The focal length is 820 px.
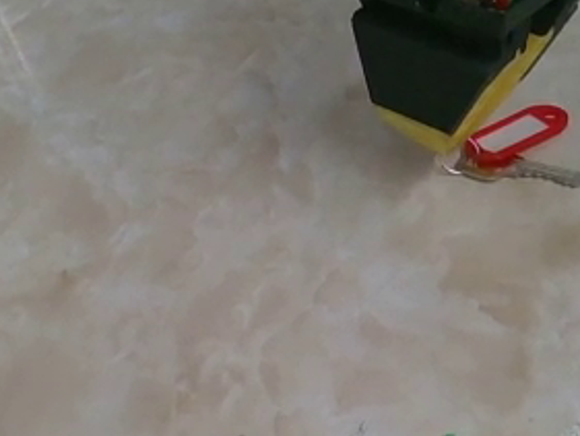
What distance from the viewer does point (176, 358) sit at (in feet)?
1.049

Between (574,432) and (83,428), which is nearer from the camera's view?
(574,432)

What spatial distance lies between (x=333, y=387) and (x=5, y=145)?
0.240 meters

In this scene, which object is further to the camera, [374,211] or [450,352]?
[374,211]

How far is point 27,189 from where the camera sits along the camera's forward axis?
16.00 inches

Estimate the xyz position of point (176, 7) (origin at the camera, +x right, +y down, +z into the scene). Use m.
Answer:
(-0.069, -0.126, 0.498)

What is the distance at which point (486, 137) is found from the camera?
375mm

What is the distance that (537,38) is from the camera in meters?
0.318

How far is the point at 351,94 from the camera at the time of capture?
0.414 metres

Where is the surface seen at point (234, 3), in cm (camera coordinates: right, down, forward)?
(-3.4, -12.5, 49.0)

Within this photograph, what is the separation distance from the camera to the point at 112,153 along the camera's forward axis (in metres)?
0.415

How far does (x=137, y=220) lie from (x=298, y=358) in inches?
4.45

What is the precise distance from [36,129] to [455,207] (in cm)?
23.0

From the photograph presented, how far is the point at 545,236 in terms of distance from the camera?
33.3 cm

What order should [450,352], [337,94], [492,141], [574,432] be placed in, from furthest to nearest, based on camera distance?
[337,94] → [492,141] → [450,352] → [574,432]

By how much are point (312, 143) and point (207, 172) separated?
0.052 meters

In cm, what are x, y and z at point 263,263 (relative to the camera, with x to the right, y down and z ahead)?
(-1.2, 2.0, 34.7)

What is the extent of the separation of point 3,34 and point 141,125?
0.152m

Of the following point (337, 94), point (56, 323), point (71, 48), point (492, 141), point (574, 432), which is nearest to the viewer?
point (574, 432)

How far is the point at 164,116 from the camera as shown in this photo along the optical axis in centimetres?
42.8

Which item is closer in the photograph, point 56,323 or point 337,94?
point 56,323

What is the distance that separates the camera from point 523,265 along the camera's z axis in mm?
325

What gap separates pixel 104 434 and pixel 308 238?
120mm
